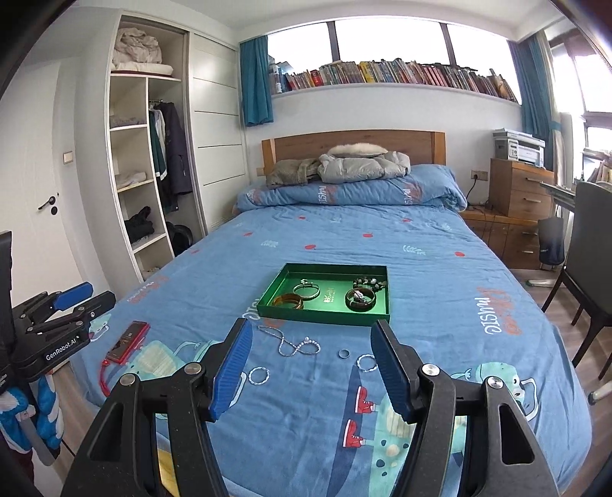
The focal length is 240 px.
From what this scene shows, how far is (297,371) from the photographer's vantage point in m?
0.391

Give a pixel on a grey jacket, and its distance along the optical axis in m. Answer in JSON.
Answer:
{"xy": [363, 163], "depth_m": 1.390}

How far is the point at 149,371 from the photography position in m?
0.388

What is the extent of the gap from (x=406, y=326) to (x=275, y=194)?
4.347 ft

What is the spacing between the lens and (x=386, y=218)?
115.0 cm

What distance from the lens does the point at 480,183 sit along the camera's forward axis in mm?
1573

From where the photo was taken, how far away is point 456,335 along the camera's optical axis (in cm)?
40.7

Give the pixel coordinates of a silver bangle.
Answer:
(307, 289)

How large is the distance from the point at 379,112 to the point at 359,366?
189.1cm

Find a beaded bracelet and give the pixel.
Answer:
(369,283)

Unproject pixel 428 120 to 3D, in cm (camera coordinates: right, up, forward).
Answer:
(94.1, 113.7, 148.8)

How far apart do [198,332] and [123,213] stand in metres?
1.542

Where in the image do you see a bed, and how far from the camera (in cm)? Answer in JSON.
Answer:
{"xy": [421, 268], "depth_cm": 68.5}

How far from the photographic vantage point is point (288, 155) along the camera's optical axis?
6.248 feet

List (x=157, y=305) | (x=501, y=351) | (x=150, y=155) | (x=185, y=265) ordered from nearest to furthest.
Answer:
(x=501, y=351)
(x=157, y=305)
(x=185, y=265)
(x=150, y=155)

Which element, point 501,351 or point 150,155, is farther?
point 150,155

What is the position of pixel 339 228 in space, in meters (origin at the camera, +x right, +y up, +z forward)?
(0.127, 0.152, 1.083)

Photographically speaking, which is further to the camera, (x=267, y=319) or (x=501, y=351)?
(x=267, y=319)

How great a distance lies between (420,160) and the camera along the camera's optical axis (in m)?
1.609

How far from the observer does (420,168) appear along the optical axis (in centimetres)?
144.1

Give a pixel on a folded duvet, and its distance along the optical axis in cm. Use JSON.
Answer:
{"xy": [356, 195], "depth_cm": 141.5}

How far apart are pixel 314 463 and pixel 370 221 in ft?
3.426

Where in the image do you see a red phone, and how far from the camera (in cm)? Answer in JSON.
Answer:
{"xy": [127, 341], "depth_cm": 46.9}
